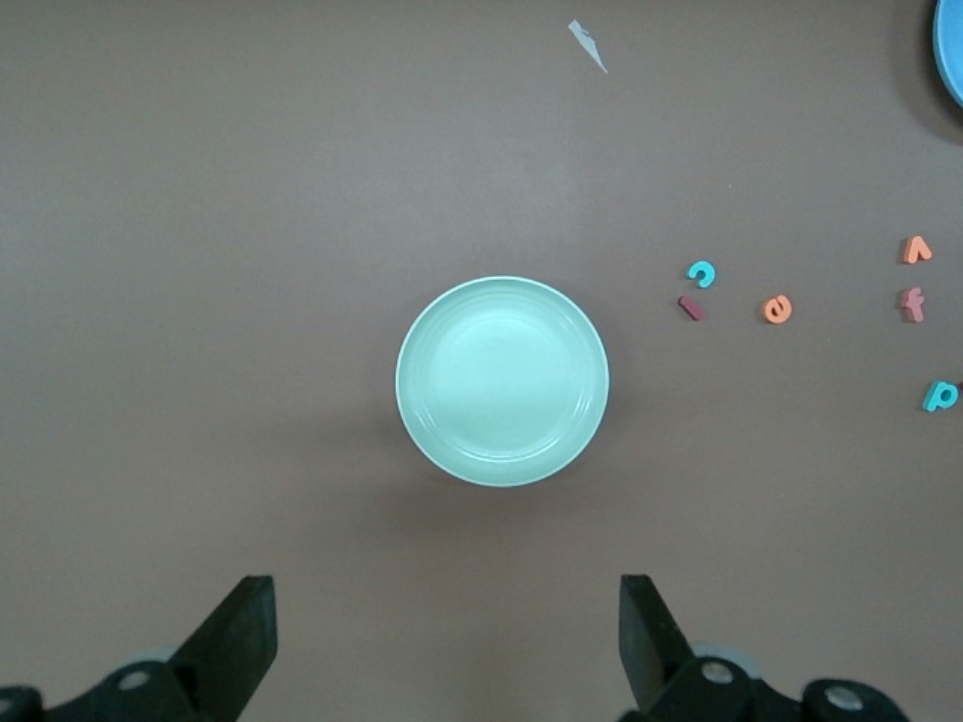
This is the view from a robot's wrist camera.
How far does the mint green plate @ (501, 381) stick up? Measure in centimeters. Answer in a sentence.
It's 2.2 centimeters tall.
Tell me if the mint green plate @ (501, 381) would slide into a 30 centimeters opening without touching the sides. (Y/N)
Y.
